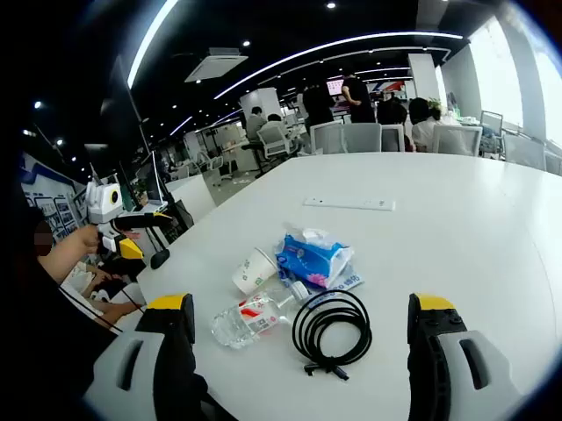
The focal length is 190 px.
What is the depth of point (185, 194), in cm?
180.7
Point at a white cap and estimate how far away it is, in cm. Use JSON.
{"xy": [299, 289], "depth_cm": 30.2}
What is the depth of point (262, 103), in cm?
408.6
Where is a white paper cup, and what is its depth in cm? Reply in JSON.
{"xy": [256, 269], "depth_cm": 34.0}
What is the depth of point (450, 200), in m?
0.430
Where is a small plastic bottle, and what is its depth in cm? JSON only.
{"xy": [237, 326], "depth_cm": 25.1}
